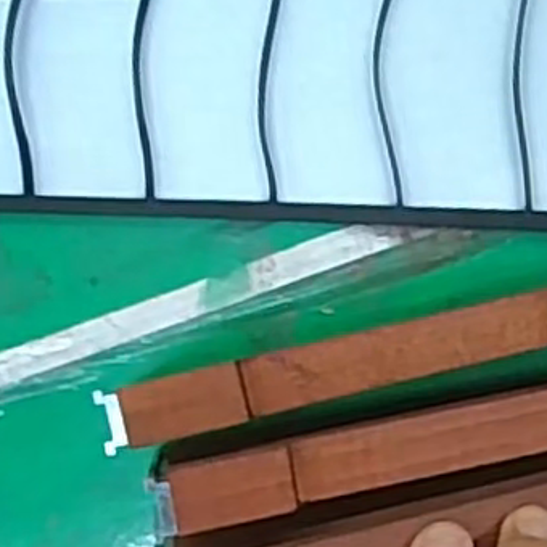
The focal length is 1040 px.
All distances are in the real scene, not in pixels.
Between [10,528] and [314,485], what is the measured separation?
0.397 ft

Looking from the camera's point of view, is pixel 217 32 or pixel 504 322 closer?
pixel 504 322

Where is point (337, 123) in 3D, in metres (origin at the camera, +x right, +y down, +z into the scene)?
(0.019, -0.044, 0.307)

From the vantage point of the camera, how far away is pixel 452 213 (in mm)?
303

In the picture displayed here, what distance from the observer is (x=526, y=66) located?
0.30 meters

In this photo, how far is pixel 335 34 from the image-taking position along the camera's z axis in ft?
1.01

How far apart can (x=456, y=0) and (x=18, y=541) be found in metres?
0.21

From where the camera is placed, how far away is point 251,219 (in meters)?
0.31

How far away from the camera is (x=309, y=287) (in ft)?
1.01

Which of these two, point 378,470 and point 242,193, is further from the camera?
point 242,193

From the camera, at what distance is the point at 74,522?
1.042 feet

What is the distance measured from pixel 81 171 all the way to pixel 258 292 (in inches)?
2.53

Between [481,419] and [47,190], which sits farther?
[47,190]

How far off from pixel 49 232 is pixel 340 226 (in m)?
0.09

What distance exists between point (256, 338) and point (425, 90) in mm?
89

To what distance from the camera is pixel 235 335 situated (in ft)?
1.02

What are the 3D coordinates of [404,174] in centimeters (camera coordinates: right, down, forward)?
(3.8, -2.9, 30.3)

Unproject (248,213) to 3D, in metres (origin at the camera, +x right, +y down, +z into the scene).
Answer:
(-0.007, -0.018, 0.311)

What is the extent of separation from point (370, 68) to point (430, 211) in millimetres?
46

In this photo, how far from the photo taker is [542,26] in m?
0.30

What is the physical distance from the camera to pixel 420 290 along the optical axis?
307 mm
